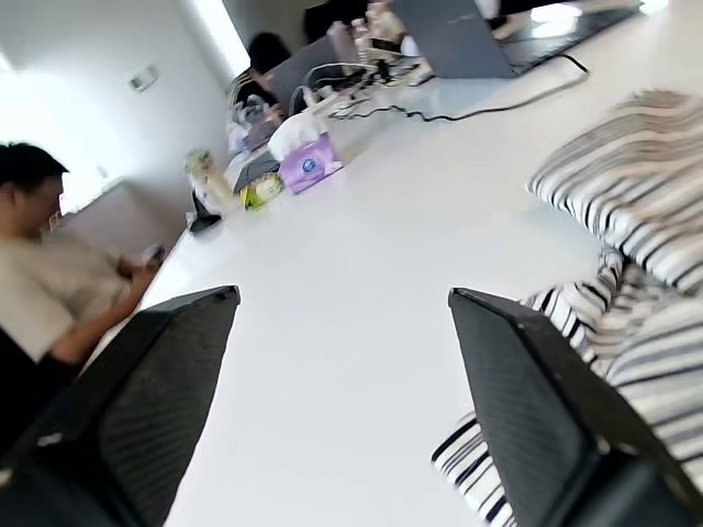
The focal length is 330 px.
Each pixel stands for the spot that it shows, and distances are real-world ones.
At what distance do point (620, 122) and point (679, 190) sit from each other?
96 mm

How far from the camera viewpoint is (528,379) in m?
0.062

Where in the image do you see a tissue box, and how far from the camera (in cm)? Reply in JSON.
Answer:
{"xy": [309, 165], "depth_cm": 67.7}

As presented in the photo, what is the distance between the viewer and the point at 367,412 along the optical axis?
0.793ft

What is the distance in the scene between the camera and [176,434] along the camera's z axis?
67 millimetres

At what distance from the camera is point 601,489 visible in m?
0.047

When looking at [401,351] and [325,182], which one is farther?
[325,182]

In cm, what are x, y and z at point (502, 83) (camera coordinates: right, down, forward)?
(25.5, -33.8, 57.2)

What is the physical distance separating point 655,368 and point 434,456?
11.8 centimetres

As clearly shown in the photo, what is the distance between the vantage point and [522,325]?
0.221ft

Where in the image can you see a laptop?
[461,38]

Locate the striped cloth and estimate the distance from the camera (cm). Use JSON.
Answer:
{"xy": [627, 221], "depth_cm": 20.1}

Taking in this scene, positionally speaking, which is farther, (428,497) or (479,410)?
(428,497)

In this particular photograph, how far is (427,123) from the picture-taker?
63.2 cm

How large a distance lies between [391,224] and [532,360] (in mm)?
373

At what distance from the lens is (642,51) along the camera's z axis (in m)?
0.425

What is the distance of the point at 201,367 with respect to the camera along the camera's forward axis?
3.09 inches

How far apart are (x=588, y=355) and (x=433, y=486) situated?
11.1 cm

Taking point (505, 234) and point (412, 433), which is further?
point (505, 234)

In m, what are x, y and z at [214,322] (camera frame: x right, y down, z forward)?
(-0.036, 0.011, 0.086)
